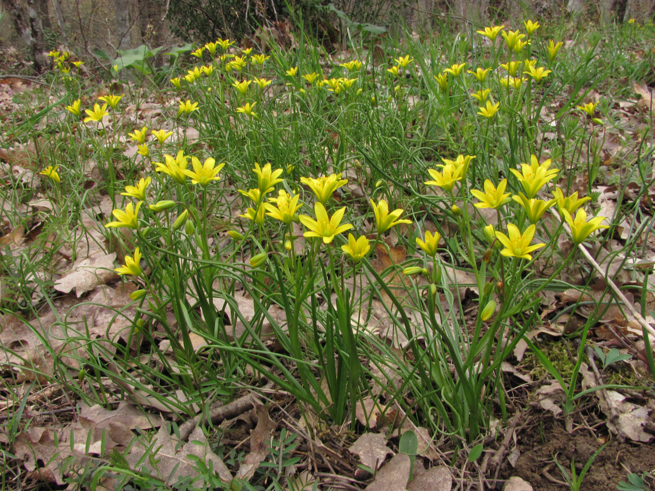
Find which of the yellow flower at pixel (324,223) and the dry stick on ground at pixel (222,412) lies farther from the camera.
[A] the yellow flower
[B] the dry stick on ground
B
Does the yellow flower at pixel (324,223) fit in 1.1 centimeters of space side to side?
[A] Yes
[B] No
B
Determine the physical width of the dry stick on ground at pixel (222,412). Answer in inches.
0.3 inches
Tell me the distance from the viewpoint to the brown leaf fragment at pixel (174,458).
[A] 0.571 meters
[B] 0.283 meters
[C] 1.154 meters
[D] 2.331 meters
B
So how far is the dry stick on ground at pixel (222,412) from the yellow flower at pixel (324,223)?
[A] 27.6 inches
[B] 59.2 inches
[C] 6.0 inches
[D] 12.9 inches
C
